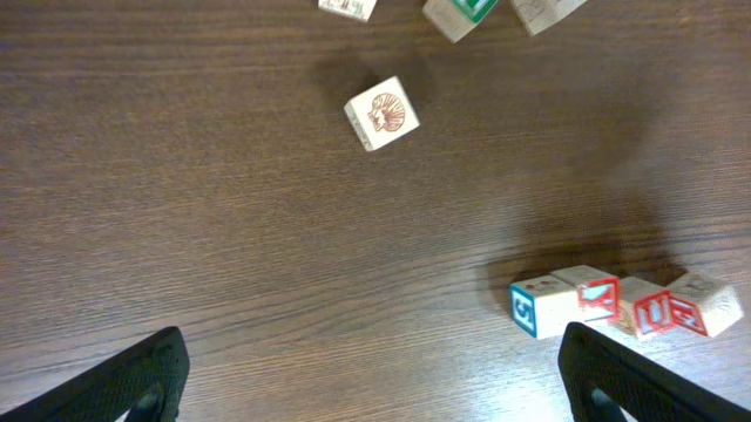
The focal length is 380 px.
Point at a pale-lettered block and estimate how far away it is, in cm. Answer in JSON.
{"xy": [543, 298], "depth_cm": 23.8}
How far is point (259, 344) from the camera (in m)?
0.241
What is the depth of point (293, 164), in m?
0.233
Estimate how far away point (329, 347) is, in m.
0.250
